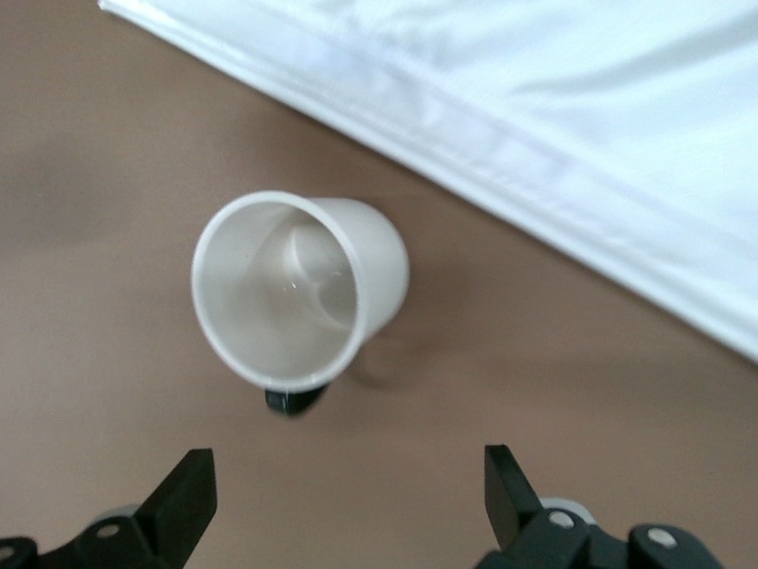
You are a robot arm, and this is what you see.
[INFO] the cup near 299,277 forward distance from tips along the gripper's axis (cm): 14
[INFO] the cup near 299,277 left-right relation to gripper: left
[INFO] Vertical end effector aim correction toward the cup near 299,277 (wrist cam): up
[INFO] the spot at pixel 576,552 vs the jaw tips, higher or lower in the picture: lower
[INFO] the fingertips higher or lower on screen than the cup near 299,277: lower
